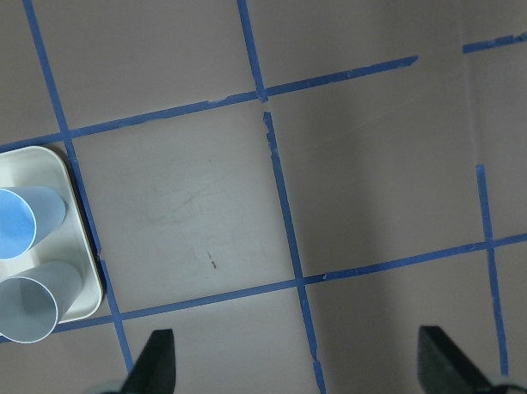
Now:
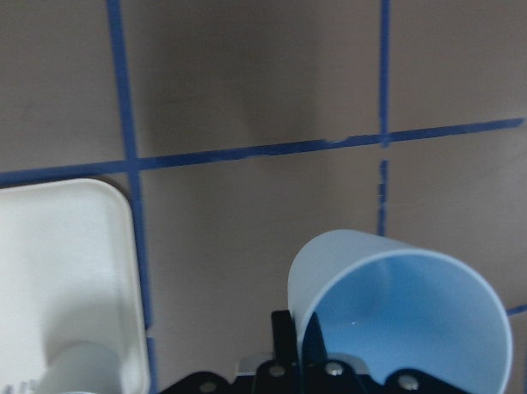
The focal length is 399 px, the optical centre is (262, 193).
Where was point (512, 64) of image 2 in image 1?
[391, 6]
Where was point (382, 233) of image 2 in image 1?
[280, 175]
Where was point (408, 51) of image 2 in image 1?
[272, 16]
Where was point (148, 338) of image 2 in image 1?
[98, 260]
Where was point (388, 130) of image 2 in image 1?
[264, 86]
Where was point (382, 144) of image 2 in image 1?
[261, 99]
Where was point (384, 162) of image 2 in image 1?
[267, 114]
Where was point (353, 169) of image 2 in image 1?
[238, 122]
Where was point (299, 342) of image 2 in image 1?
on the gripper
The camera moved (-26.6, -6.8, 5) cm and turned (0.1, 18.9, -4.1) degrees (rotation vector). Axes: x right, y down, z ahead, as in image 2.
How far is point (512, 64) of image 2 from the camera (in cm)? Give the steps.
Match in image 1: (391, 6)
Lens distortion: small
Without the rotation = (391, 6) rotated by (-0.1, -18.9, 4.1) degrees = (267, 21)
Parallax in x = 267 - 512 = -245 px
Pixels from centre = 267 - 262 = 5 px
Depth = (focal length * move right - pixels from centre * move ahead) / parallax = (399 * (-26.6) - 5 * 5) / (-245) = (-10613.4 - 25) / (-245) = -10638.4 / (-245) = 43.4 cm
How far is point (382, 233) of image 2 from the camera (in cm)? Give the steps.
Match in image 1: (280, 175)
Lens distortion: small
Without the rotation = (280, 175) rotated by (-0.1, -18.9, 4.1) degrees = (147, 172)
Parallax in x = 147 - 382 = -235 px
Pixels from centre = 147 - 262 = -115 px
Depth = (focal length * move right - pixels from centre * move ahead) / parallax = (399 * (-26.6) - (-115) * 5) / (-235) = (-10613.4 - (-575)) / (-235) = -10038.4 / (-235) = 42.7 cm
